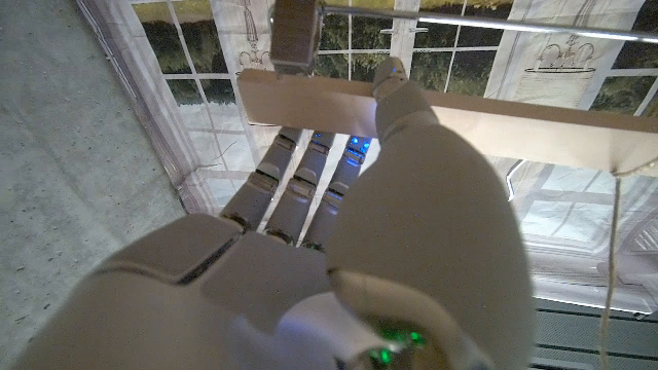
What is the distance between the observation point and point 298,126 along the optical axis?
142mm

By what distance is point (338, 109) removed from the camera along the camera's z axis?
0.427 feet

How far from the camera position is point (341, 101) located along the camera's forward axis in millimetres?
126

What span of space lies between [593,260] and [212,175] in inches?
43.98

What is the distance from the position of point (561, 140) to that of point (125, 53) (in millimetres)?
746

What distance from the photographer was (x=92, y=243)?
1.832ft

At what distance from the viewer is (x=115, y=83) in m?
0.586

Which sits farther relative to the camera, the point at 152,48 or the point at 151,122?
the point at 151,122

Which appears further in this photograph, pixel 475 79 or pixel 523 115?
pixel 475 79

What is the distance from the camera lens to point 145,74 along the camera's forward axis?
0.529 metres

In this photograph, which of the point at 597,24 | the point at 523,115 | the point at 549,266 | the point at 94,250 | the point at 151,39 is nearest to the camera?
the point at 523,115

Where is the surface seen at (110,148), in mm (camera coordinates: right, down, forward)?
(-572, -106, 586)

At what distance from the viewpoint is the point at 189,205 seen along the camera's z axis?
2.581 feet

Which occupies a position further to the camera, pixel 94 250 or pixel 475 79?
pixel 94 250

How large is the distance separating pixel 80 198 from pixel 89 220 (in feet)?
0.177

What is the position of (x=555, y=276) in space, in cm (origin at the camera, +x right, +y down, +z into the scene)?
(67.4, 23.4, 69.1)

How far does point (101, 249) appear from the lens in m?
0.581

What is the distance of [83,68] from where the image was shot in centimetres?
52.0

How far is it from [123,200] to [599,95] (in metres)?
1.105

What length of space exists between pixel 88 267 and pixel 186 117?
41.1 centimetres

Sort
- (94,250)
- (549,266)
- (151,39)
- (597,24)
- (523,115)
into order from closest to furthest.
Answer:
(523,115)
(597,24)
(151,39)
(94,250)
(549,266)

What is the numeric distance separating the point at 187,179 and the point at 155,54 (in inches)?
12.84

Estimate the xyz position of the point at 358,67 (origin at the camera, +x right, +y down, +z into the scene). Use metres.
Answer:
(0.050, -0.233, 0.457)
